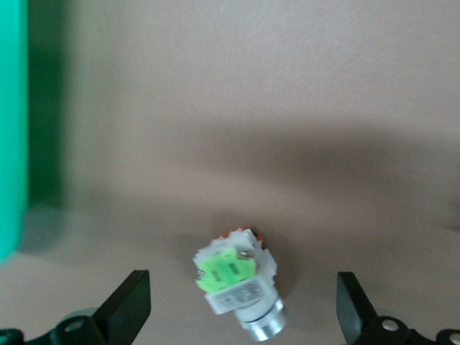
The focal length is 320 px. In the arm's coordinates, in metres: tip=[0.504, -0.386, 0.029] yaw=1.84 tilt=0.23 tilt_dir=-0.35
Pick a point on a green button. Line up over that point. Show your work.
Green button: at (237, 279)
Spot straight below the gripper: (252, 253)
Error right in the image ~ -0.008 m
Error up in the image ~ -0.014 m
Image right, in the arm's axes = (cos(yaw), sin(yaw)) = (cos(1.84), sin(1.84)) = (-0.266, 0.964)
Image up, in the arm's axes = (-sin(yaw), cos(yaw)) = (-0.964, -0.266)
Move = error right * image right + error up * image up = -0.008 * (-0.266, 0.964) + (-0.014) * (-0.964, -0.266) = (0.016, -0.004) m
Target = tip + move = (0.504, -0.386) + (0.016, -0.004) = (0.520, -0.390) m
Distance to move = sqrt(0.016**2 + (-0.004)**2) = 0.016 m
Already lined up (within 0.02 m)? 0.016 < 0.02, so yes
